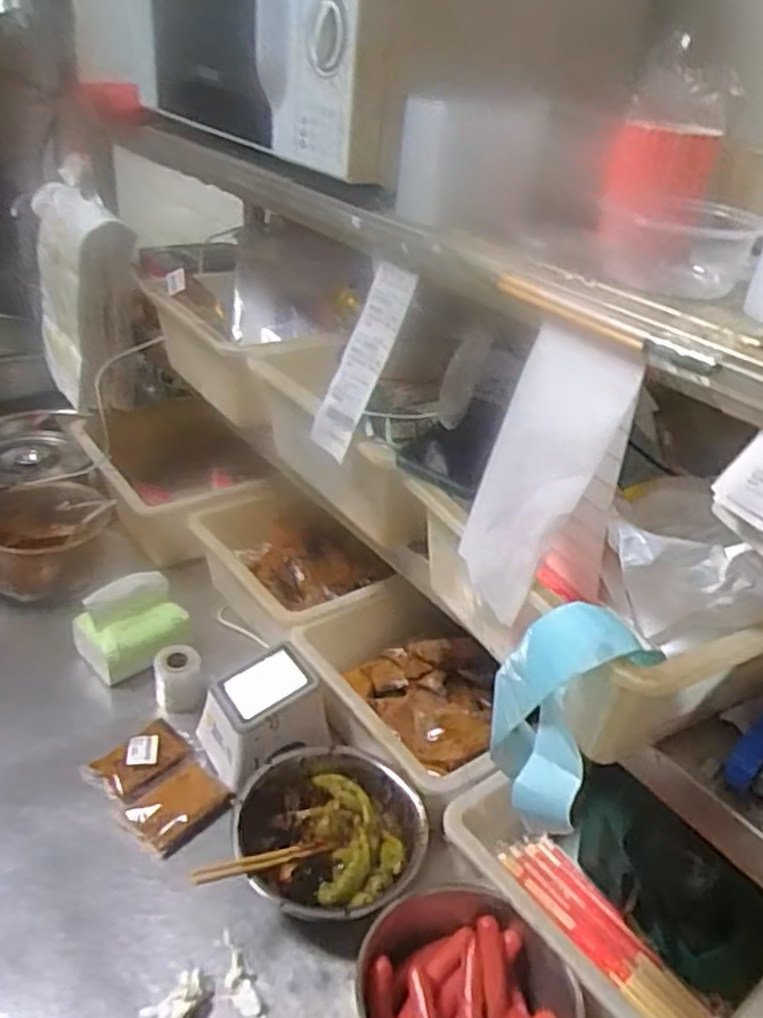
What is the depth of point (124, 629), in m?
0.920
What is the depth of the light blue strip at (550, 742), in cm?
50.5
